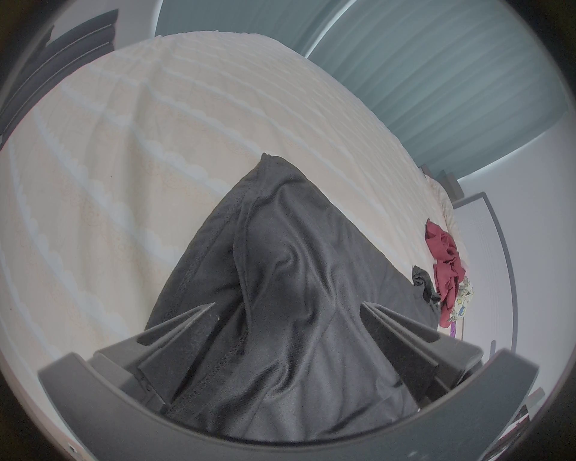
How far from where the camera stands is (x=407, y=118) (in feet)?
2.91

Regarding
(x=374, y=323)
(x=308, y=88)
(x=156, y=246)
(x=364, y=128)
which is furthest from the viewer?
(x=364, y=128)

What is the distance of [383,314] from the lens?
0.229 ft

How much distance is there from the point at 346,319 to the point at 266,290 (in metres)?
0.10

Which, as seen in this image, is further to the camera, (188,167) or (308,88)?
(308,88)

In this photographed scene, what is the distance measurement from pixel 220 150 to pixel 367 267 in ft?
0.78

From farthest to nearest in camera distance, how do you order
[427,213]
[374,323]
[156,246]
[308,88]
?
[427,213] → [308,88] → [156,246] → [374,323]

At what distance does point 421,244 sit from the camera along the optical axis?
0.38m

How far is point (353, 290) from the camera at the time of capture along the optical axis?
0.17m

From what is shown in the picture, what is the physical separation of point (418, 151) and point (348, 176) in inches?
59.17

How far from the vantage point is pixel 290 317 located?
0.13 metres

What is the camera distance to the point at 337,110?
39.0 cm

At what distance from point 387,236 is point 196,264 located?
1.019ft

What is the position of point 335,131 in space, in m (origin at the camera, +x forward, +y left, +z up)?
(0.311, -0.110, 0.224)

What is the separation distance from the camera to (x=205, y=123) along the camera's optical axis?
0.15 meters

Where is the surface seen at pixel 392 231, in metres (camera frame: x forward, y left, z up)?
(0.290, -0.223, -0.002)

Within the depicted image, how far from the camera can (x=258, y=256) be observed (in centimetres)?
13.1

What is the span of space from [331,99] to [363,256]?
524 millimetres

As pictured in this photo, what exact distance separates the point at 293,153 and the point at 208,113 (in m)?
0.13

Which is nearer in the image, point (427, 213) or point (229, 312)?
point (229, 312)

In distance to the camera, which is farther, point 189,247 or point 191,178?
point 191,178

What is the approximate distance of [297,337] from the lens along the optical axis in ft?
0.41

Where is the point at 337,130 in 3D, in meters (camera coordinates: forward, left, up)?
(0.322, -0.119, 0.238)
